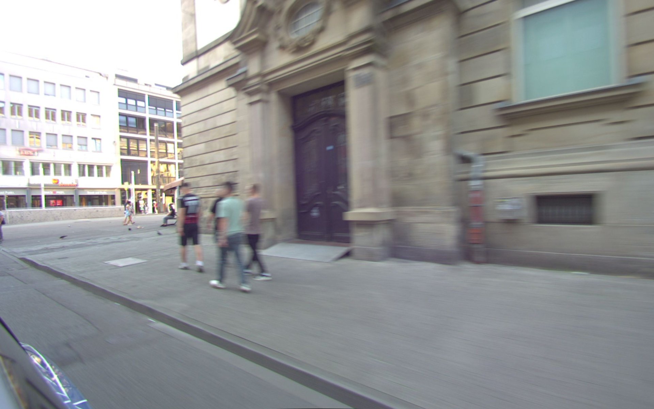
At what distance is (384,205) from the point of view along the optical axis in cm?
691

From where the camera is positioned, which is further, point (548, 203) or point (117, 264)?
point (117, 264)

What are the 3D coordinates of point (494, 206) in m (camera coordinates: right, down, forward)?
(3.12, 0.06, 6.14)

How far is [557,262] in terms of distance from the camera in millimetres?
5516

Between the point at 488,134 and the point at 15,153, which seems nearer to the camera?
the point at 488,134

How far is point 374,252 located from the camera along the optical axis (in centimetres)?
672

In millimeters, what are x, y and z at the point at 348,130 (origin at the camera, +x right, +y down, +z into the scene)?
(640, -1711, 8220)

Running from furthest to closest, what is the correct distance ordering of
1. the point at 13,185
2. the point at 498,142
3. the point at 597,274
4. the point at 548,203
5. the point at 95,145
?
the point at 95,145 → the point at 13,185 → the point at 498,142 → the point at 548,203 → the point at 597,274

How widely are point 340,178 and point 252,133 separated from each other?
8.93ft

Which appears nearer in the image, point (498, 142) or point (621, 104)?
point (621, 104)

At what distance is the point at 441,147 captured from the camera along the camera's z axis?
638cm

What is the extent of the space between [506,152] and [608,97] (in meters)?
1.58

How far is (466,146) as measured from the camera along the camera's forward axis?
22.0 feet

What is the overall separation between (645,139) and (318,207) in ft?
20.4

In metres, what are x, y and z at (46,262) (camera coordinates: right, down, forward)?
(-7.70, 1.62, 9.48)

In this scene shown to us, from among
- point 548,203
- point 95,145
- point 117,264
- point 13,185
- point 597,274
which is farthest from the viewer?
point 95,145

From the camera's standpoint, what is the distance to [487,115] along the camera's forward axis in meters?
6.42

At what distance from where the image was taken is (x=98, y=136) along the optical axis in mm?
47795

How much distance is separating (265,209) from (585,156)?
17.2ft

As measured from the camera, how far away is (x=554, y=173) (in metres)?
5.56

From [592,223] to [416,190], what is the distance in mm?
2799

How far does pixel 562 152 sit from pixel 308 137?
5610 mm

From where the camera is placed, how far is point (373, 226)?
6.68 m
